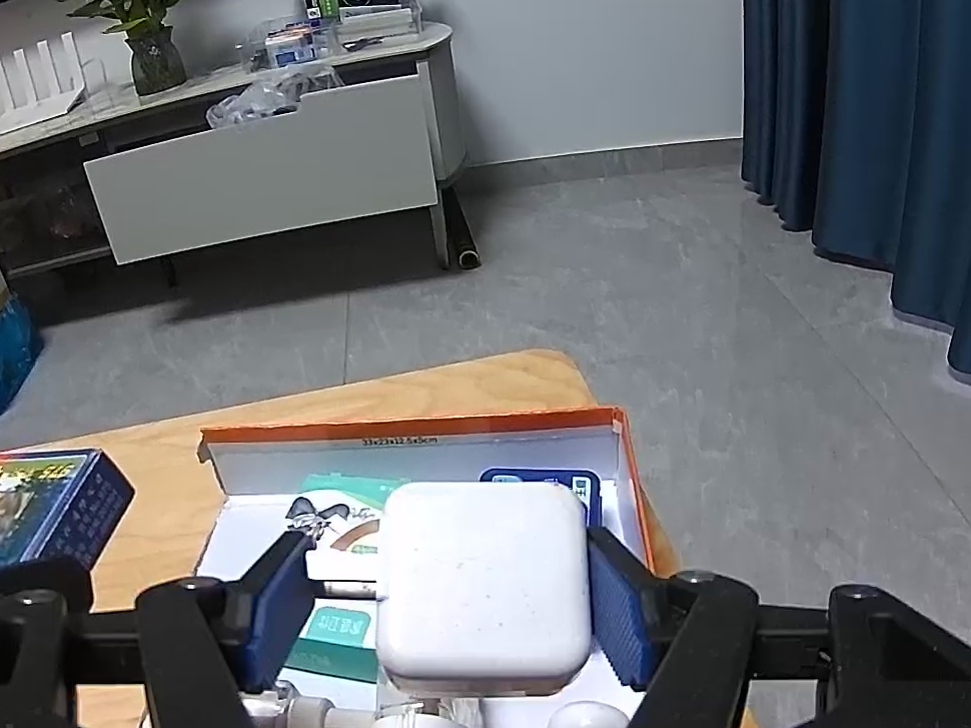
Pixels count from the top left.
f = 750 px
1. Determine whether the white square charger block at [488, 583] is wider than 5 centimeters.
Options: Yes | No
No
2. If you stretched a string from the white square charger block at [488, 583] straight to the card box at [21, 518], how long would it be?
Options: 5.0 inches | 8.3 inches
5.0 inches
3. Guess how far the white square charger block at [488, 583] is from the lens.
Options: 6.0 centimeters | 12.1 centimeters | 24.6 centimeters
12.1 centimeters
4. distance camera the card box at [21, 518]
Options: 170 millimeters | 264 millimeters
170 millimeters
